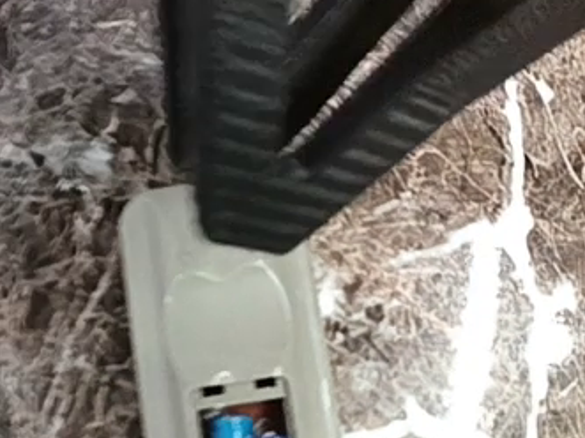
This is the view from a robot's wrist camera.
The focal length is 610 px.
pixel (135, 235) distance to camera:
0.153 metres
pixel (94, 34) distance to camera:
0.193 metres
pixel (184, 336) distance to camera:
0.143 metres
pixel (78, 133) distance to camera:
0.180 metres
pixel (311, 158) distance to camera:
0.082 metres
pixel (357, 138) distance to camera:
0.080 metres
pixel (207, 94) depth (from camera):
0.071 metres
